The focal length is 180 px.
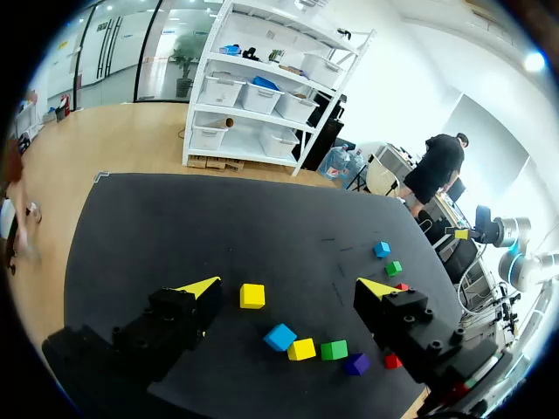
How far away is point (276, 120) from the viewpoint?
1377 millimetres

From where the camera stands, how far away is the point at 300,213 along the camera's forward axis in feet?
1.421

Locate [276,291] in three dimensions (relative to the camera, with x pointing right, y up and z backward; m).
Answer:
(-0.019, -0.127, -0.282)

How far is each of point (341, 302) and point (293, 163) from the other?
1.669 metres

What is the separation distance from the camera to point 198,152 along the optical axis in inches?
53.92

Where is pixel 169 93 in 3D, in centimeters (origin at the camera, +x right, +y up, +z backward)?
(-195.5, 198.2, -209.1)

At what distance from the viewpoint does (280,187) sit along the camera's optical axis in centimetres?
47.0

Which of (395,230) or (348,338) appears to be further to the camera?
(395,230)

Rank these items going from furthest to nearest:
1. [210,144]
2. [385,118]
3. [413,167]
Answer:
[385,118]
[413,167]
[210,144]

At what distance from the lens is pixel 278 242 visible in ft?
1.153

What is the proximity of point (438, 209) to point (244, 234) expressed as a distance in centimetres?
325.1

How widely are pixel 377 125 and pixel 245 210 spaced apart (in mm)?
2930

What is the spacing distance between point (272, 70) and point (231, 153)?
0.787 metres

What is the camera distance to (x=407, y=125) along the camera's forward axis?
2.471 m

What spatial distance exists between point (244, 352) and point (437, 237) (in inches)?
97.33

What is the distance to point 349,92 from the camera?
1.997 metres

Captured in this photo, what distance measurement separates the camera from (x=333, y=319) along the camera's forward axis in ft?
0.927

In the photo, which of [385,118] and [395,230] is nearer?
[395,230]

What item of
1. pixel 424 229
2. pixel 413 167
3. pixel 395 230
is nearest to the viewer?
pixel 395 230

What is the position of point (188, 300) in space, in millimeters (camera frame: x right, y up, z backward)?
(-43, -38, -65)

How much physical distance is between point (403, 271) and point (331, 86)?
1478 millimetres

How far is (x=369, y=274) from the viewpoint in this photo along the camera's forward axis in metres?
0.390
